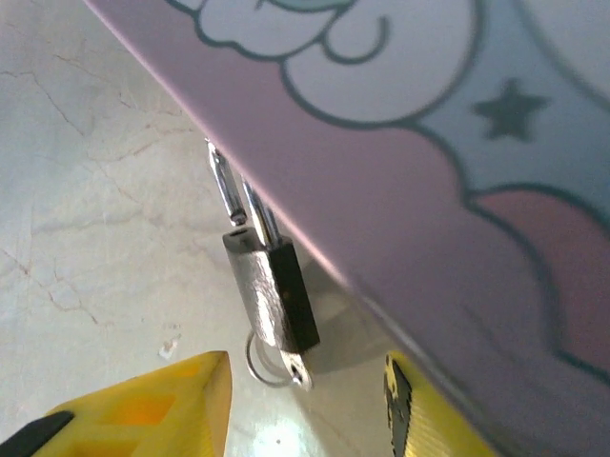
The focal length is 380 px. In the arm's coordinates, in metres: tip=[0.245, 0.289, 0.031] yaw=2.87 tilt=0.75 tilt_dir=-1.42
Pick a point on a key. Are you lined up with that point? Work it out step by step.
Key: pixel (298, 371)
Spot straight below the gripper: (330, 360)
Offset right in the picture: about -0.009 m
Offset up in the picture: about -0.004 m
Picture right, in the arm's axes = (cos(yaw), sin(yaw)) = (cos(2.87), sin(2.87)) = (-0.963, 0.268)
Picture up, in the arm's axes = (-sin(yaw), cos(yaw)) = (-0.268, -0.963)
Move = offset right * picture right + offset up * picture up = -0.009 * (-0.963, 0.268) + (-0.004) * (-0.268, -0.963) = (0.010, 0.001) m
New position = tip + move = (0.245, 0.289) + (0.010, 0.001) = (0.255, 0.290) m
Distance to move = sqrt(0.010^2 + 0.001^2) = 0.010 m
Lined up (within 0.02 m)? 0.010 < 0.02, so yes
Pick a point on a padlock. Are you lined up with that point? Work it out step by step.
Padlock: pixel (272, 289)
Spot straight below the gripper: (330, 360)
Offset right in the picture: about -0.009 m
Offset up in the picture: about 0.020 m
Picture right, in the arm's axes = (cos(yaw), sin(yaw)) = (cos(2.87), sin(2.87)) = (-0.963, 0.268)
Picture up, in the arm's axes = (-sin(yaw), cos(yaw)) = (-0.268, -0.963)
Move = offset right * picture right + offset up * picture up = -0.009 * (-0.963, 0.268) + 0.020 * (-0.268, -0.963) = (0.003, -0.022) m
New position = tip + move = (0.245, 0.289) + (0.003, -0.022) = (0.248, 0.267) m
Distance to move = sqrt(0.003^2 + (-0.022)^2) = 0.022 m
Lined up (within 0.02 m)? 0.022 >= 0.02, so no
